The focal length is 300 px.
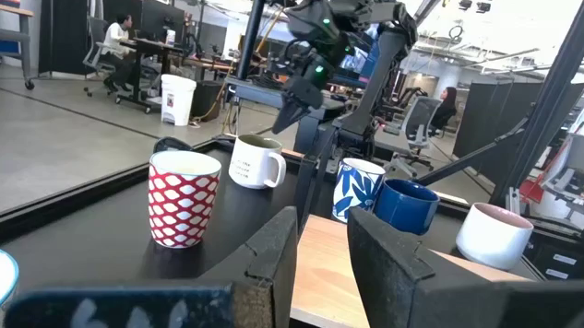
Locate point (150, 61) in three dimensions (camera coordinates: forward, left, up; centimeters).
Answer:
(429.3, 202.2, 147.6)

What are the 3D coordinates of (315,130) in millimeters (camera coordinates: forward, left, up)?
(1166, -94, 131)

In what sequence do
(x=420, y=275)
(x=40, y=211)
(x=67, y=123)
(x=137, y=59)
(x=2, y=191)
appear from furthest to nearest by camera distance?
(x=137, y=59) → (x=67, y=123) → (x=2, y=191) → (x=40, y=211) → (x=420, y=275)

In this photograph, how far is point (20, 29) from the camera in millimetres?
3663

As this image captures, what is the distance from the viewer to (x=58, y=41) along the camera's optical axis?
3.96 m

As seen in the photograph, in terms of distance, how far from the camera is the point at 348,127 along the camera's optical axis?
74.6 cm

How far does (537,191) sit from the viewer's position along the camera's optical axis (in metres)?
3.35

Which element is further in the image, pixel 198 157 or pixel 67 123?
pixel 67 123

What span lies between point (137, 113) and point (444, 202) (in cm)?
412.6

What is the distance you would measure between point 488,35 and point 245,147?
459.8 cm

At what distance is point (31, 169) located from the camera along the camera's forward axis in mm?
2119

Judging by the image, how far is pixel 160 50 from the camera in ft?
13.38

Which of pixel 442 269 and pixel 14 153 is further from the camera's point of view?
pixel 14 153

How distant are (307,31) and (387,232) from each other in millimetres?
460

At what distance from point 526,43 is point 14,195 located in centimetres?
540.8

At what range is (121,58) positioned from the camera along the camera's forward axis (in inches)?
155.82

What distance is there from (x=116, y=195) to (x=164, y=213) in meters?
0.17

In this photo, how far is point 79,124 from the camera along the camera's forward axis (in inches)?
126.76

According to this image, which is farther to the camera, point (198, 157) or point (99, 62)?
point (99, 62)

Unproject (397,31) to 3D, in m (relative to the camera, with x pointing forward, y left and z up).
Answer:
(0.686, -0.243, 0.306)

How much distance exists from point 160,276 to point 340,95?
1.09 meters

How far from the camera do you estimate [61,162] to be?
7.570ft

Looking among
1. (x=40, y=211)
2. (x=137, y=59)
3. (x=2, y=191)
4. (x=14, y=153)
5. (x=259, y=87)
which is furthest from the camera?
(x=137, y=59)
